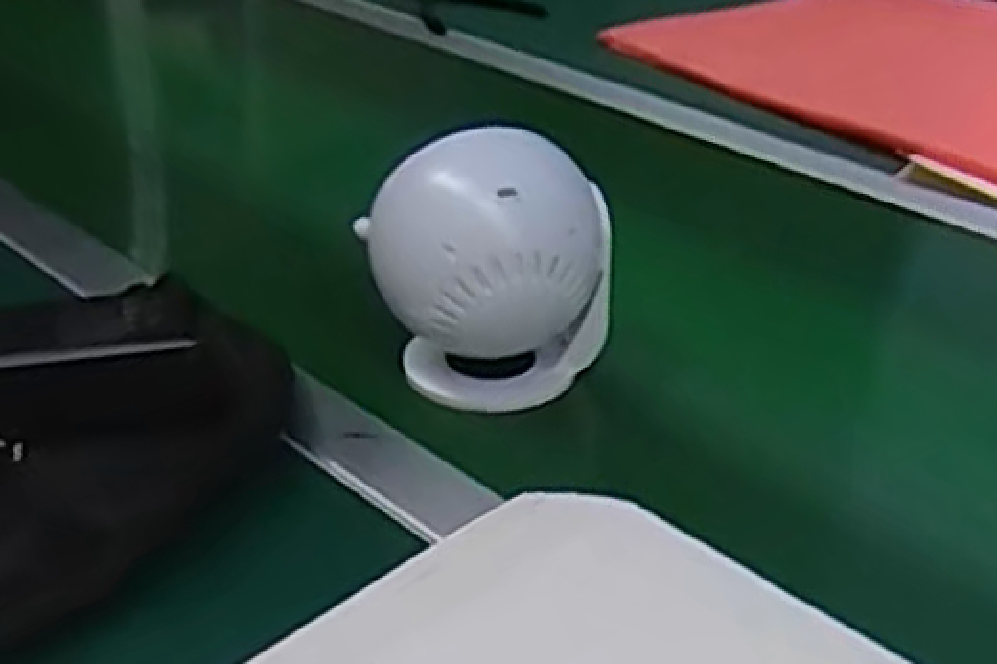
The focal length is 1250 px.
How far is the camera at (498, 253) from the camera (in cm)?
58.9
